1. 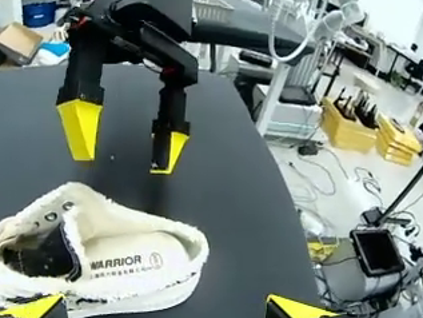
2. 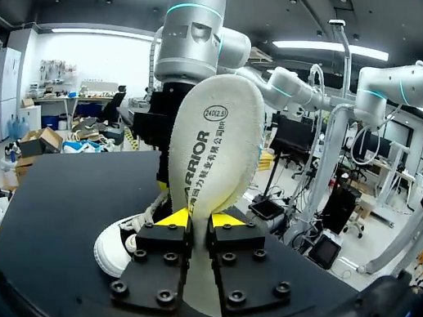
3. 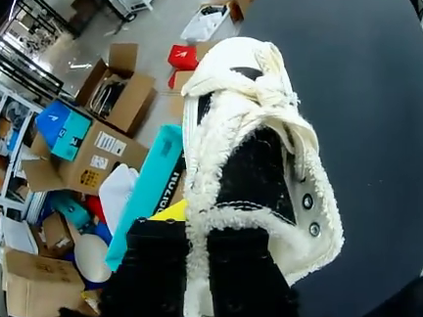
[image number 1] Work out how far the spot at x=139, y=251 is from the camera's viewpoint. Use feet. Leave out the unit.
0.8

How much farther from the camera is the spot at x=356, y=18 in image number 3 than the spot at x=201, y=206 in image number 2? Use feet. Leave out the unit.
1.0

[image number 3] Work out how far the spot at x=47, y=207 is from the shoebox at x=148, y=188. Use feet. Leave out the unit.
6.7

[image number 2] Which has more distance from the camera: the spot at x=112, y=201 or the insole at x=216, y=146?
spot at x=112, y=201

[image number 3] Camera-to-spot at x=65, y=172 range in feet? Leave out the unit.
3.6

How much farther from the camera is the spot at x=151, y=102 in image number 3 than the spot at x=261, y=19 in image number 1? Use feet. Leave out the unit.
0.8

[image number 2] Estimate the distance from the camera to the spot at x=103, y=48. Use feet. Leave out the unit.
10.6

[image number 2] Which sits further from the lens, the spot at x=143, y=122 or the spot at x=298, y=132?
spot at x=298, y=132

